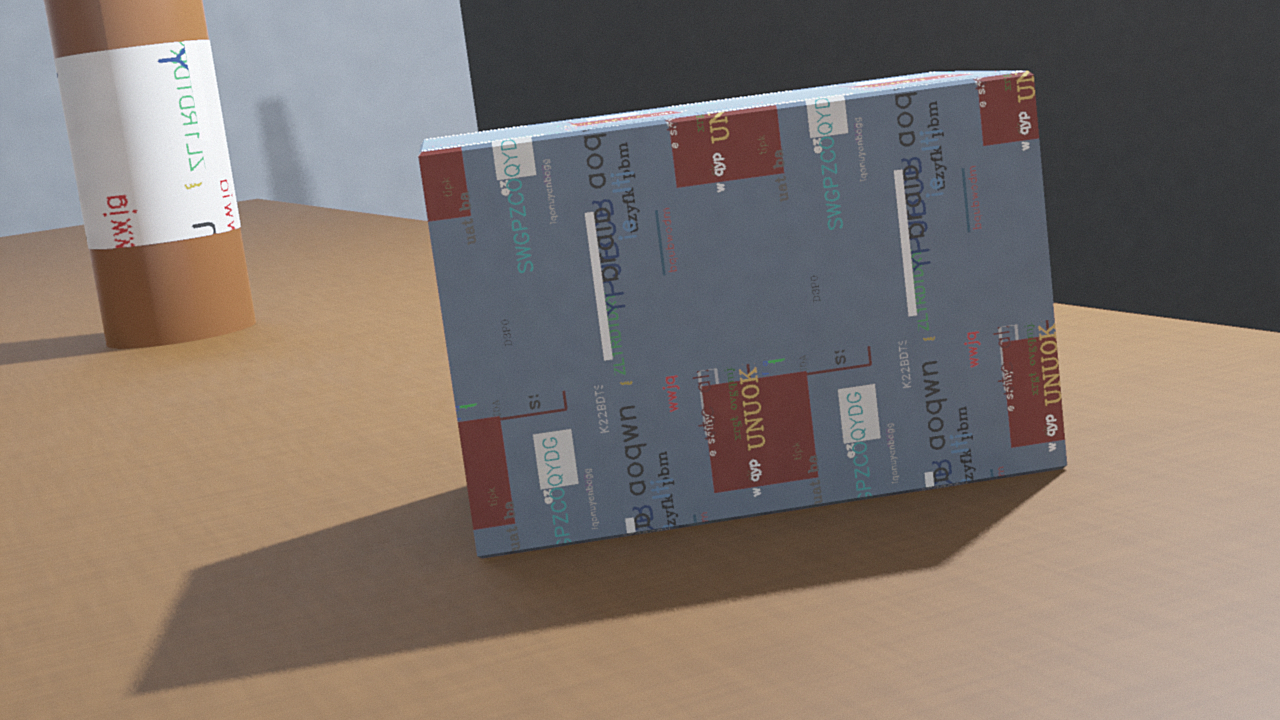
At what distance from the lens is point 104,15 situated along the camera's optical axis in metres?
0.666

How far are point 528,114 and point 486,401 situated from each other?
1283 mm

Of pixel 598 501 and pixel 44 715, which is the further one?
pixel 598 501

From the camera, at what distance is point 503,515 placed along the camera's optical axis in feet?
1.074

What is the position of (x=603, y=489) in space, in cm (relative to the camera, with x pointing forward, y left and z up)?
(32.9, 0.7, -2.4)

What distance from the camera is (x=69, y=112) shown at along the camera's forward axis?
0.683 metres

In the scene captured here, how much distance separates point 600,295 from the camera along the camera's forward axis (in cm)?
32.3

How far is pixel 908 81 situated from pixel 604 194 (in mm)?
72

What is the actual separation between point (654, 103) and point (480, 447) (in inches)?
40.25

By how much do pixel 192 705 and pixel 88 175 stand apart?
457 millimetres

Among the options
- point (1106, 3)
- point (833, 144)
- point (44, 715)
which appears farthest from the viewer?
point (1106, 3)

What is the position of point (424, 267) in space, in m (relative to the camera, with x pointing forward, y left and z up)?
(0.851, 0.104, 0.045)

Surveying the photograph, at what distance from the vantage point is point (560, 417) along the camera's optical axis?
32.6 centimetres

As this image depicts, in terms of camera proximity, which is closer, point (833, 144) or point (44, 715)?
point (44, 715)

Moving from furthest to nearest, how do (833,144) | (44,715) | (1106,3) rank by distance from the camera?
(1106,3), (833,144), (44,715)

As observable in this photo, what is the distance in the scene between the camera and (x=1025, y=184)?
32.9 centimetres

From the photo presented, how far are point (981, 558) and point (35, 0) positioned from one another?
2.681 m

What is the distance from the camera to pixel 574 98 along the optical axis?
1.473m

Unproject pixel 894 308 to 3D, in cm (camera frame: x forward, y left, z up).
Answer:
(33.0, -4.8, 1.0)

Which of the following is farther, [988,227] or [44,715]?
[988,227]

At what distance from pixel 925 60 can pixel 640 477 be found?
0.692m

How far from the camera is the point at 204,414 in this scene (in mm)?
522

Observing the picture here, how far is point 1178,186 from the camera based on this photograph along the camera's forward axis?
803mm
